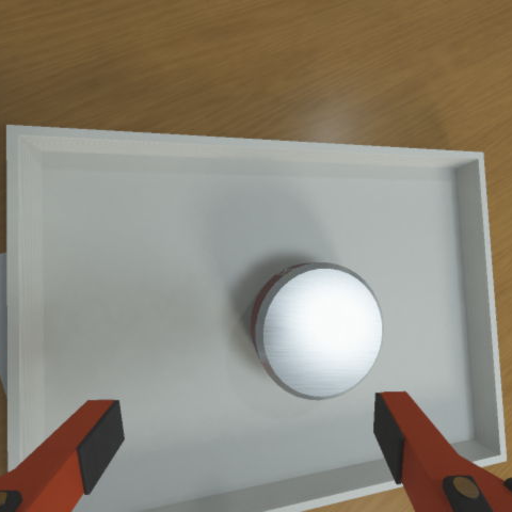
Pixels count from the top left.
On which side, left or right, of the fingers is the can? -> right
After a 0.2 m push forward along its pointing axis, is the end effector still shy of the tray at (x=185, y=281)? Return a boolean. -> False
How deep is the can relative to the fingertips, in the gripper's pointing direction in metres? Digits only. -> 0.073
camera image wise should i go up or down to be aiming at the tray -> up
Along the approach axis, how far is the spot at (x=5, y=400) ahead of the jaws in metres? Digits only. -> 0.065
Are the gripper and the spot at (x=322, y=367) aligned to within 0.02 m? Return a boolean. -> False
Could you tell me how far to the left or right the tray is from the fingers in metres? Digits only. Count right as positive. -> -0.051
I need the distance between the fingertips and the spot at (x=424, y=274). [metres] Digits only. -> 0.188
